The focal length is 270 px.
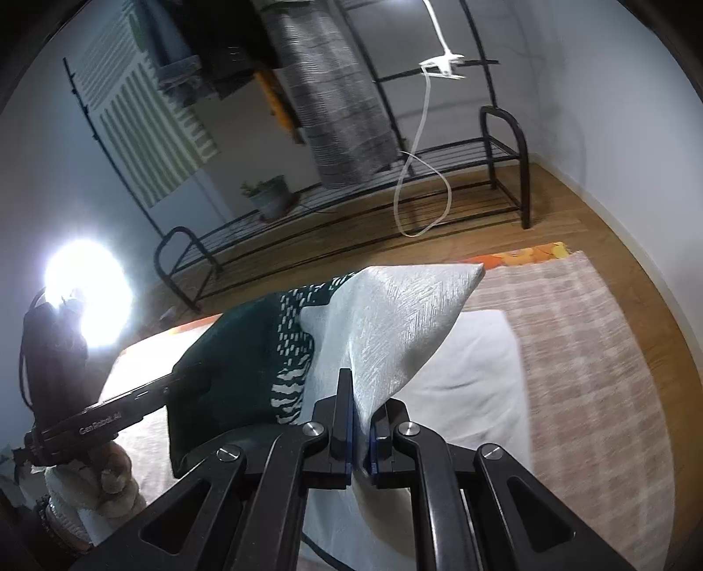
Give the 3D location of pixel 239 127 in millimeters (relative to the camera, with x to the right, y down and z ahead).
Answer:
(-546, -824, 990)

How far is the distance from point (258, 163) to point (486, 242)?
1.072 meters

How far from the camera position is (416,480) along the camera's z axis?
0.060 meters

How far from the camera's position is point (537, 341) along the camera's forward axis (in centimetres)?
21.6

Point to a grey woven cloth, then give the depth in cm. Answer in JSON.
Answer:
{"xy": [338, 101], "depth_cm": 50.2}

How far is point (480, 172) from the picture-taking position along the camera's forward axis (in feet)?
3.326

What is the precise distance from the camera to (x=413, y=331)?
10.0 cm

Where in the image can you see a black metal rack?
(352,193)

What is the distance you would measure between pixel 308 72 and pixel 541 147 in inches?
46.76

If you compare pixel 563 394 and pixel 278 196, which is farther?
pixel 278 196

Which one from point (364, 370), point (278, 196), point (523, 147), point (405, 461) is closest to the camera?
point (405, 461)

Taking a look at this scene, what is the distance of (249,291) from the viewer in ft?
3.481

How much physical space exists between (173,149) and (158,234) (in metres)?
0.507

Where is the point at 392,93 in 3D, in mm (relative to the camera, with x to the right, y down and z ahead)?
(151, -873, 873)

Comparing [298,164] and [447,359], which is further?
[298,164]

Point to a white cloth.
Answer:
[483, 365]

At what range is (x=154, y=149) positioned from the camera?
0.672m

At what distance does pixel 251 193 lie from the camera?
82.7 cm

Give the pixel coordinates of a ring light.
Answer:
[86,299]

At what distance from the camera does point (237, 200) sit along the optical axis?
1.263 metres

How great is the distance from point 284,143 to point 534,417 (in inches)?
51.82
